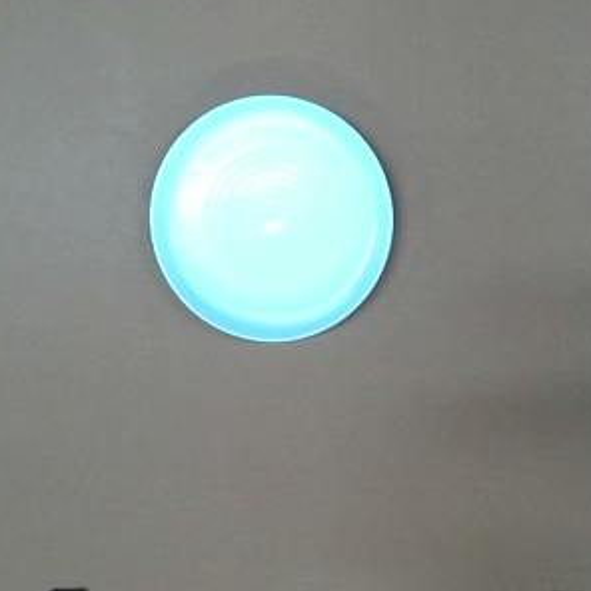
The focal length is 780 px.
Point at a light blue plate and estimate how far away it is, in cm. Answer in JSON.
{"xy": [270, 206], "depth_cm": 60.1}
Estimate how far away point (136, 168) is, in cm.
60.3
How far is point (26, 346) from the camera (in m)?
0.63
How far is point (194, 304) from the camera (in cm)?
60.4
